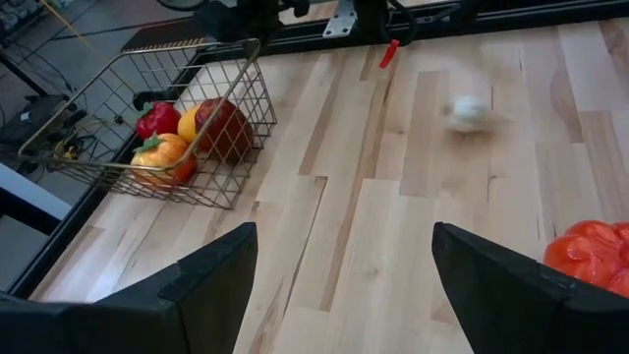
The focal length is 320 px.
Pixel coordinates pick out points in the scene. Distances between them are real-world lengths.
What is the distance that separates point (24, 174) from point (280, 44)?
109.02 inches

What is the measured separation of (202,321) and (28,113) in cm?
364.6

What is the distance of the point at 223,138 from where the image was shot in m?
0.416

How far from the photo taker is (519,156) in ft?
1.099

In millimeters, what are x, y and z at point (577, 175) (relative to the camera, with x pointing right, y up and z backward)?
(252, 4, -305)

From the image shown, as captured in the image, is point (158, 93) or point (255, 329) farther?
point (158, 93)

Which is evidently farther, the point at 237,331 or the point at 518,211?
the point at 518,211

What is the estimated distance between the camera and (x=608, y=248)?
0.695 ft

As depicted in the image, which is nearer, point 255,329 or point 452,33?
point 255,329

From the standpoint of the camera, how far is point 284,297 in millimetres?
316

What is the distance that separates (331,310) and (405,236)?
3.99 inches

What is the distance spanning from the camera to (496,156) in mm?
343

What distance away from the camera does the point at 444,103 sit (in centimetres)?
41.1

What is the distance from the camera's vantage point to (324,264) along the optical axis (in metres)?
0.325

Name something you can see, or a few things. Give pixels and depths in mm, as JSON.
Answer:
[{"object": "tomato", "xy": [590, 253], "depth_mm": 215}]

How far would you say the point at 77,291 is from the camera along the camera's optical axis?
39.8 centimetres

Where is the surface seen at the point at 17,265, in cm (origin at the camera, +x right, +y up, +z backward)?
(-165.3, -47.4, -173.8)

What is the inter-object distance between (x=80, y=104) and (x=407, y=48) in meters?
3.274
